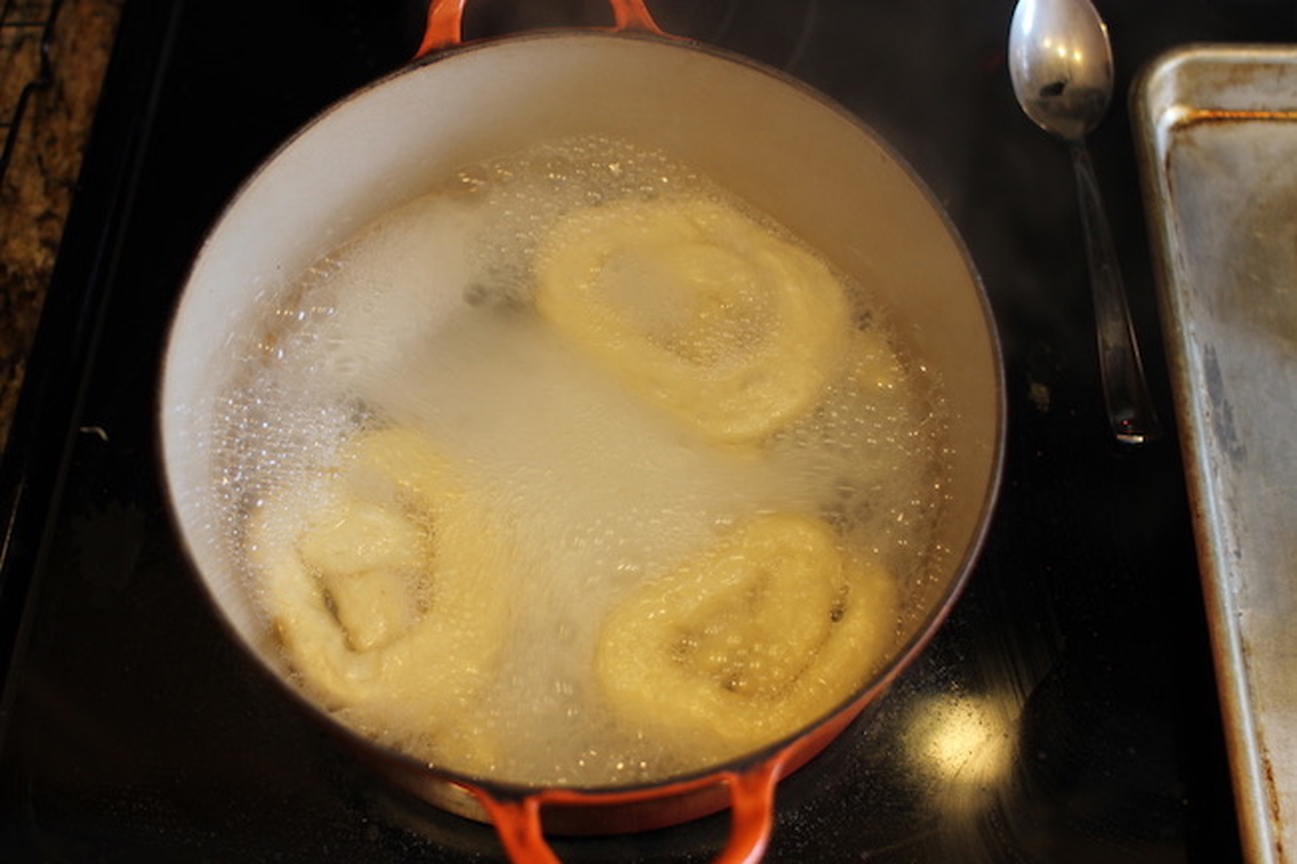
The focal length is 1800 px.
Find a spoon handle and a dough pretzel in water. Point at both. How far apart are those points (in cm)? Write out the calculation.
Spoon handle: pixel (1112, 318), depth ~ 59.7 cm
Dough pretzel in water: pixel (695, 312), depth ~ 57.9 cm
Gap across the image ~ 13.9 cm
Depth gap = 59.7 - 57.9 = 1.8 cm
Distance = sqrt(gap across the image**2 + depth gap**2) = sqrt(13.9**2 + 1.8**2) = 14.0 cm
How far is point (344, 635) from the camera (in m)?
0.516
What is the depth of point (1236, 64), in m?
0.653
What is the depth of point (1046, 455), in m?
0.585
